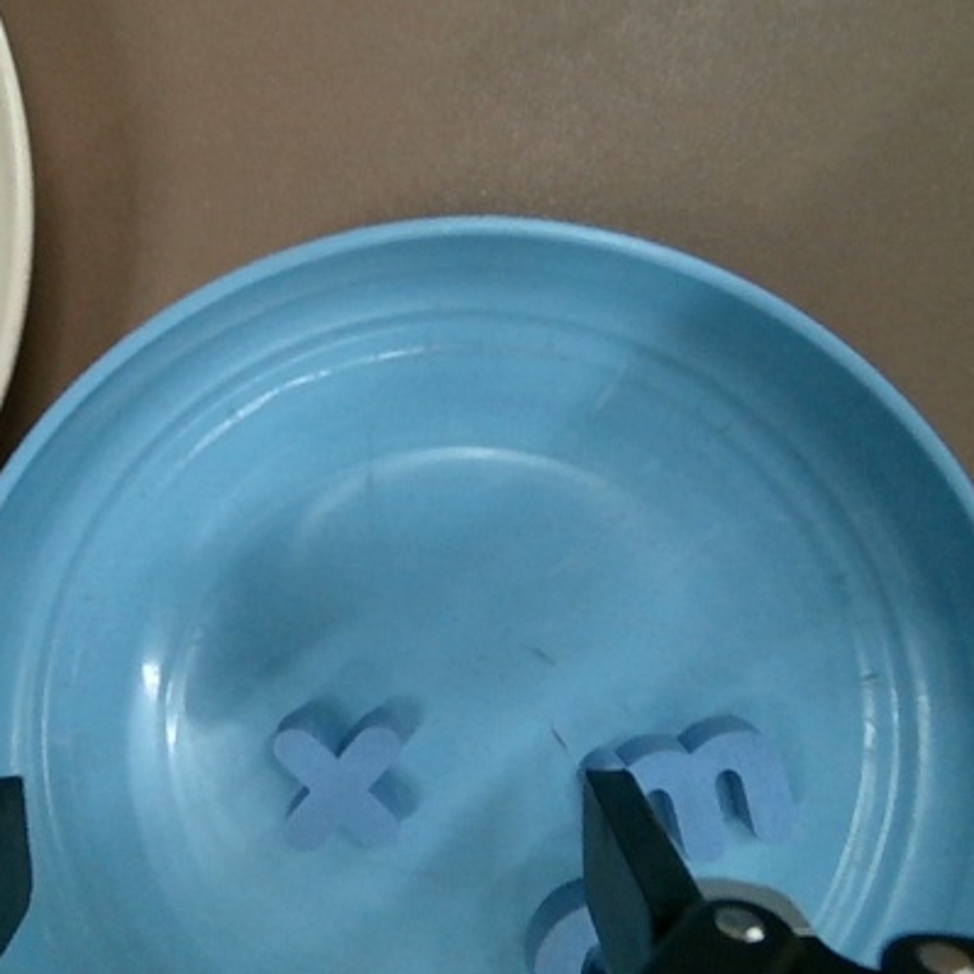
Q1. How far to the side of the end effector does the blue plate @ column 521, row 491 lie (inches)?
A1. Something like 1.6 inches to the right.

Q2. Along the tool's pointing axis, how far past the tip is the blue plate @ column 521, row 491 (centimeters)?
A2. I'd say 2.3 centimeters.

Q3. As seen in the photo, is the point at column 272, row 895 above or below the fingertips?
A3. In the photo, the point at column 272, row 895 is below the fingertips.

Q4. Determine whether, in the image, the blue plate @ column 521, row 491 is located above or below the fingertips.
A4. The blue plate @ column 521, row 491 appears above the fingertips in the image.

